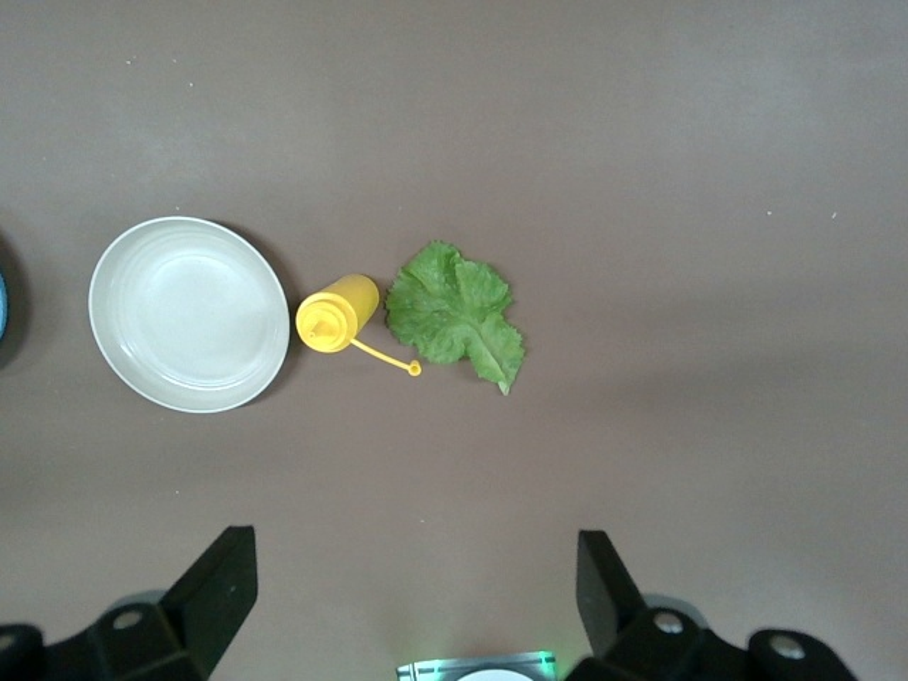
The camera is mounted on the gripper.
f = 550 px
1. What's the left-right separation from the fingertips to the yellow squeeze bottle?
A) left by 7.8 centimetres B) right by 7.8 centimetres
A)
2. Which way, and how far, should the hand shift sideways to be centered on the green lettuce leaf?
Right by 0.3 centimetres
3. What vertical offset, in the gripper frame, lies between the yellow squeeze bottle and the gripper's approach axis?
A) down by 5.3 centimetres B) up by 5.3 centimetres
B)
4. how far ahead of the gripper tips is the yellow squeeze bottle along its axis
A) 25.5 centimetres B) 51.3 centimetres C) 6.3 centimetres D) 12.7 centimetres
A)
